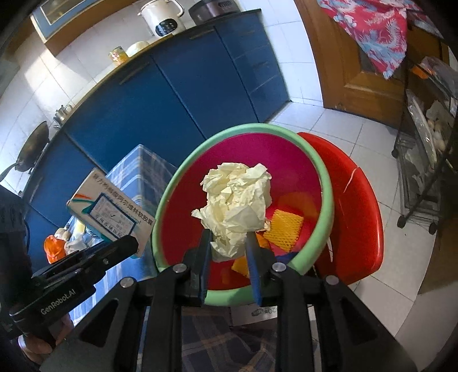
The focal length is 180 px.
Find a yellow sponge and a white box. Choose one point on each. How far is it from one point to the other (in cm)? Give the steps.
Yellow sponge: pixel (285, 224), depth ≈ 37.8 cm
White box: pixel (97, 203), depth ≈ 12.5 cm
Offset across the image ≈ 25.5 cm
Depth offset = 37.8 − 12.5 = 25.3 cm
Total distance = √(offset across the image² + depth offset²) = √(25.5² + 25.3²) = 35.9 cm
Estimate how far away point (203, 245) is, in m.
0.094
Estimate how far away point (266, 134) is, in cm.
24.5
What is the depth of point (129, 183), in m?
0.312
